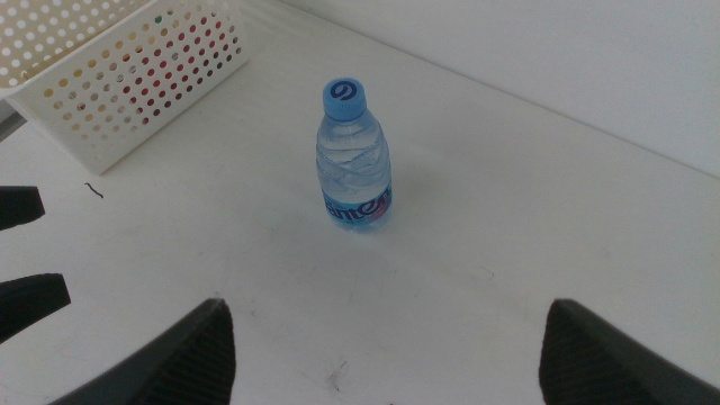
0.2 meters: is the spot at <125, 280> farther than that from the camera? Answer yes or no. yes
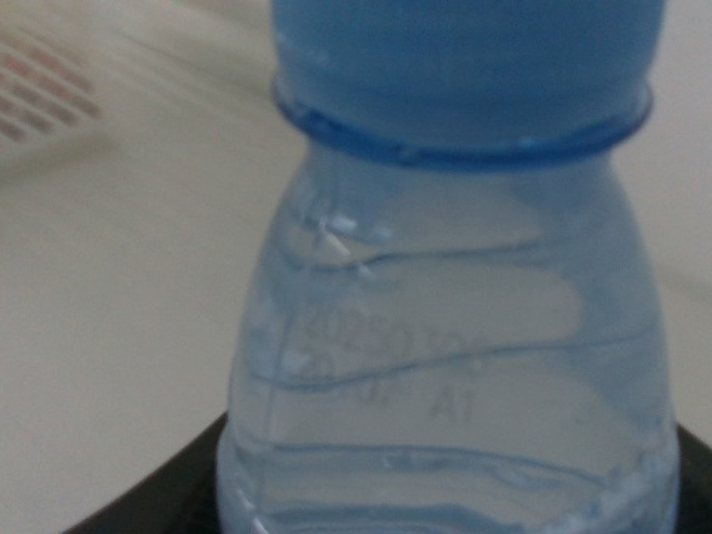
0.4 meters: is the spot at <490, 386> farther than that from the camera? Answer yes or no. no
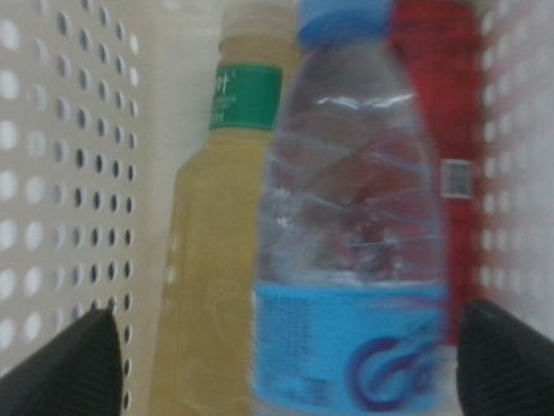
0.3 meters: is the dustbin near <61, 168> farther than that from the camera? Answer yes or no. no
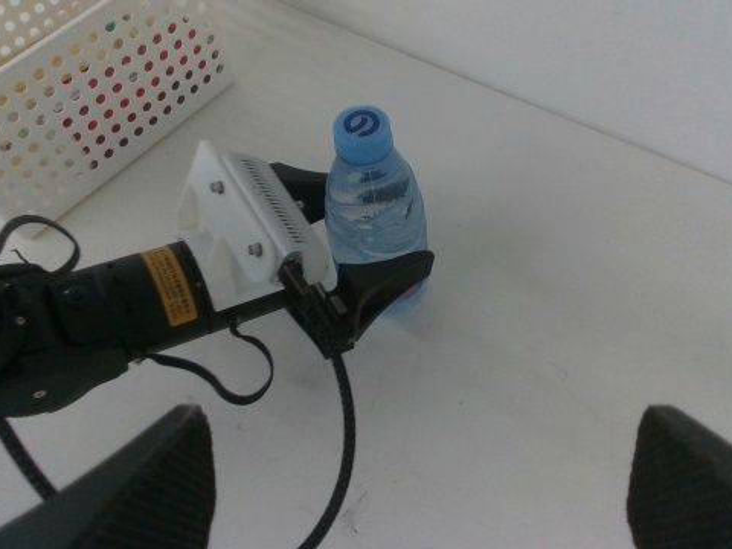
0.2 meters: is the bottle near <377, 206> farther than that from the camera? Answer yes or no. yes
